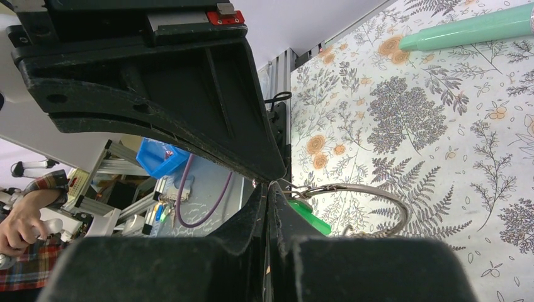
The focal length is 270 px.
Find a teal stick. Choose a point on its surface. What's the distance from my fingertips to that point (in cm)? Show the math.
Where the fingertips would meet: pixel (268, 187), depth: about 14.9 cm
Teal stick: pixel (466, 28), depth: about 35.9 cm
Forward = object depth - fingertip depth = 35.9 - 14.9 = 21.0 cm
Right of the fingertips: about 26.3 cm
Down from the fingertips: about -18.6 cm
Distance = sqrt(forward^2 + right^2 + down^2) = sqrt(21.0^2 + 26.3^2 + (-18.6)^2) = 38.5 cm
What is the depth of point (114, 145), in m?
2.264
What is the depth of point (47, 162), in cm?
262.5
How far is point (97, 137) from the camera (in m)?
2.181
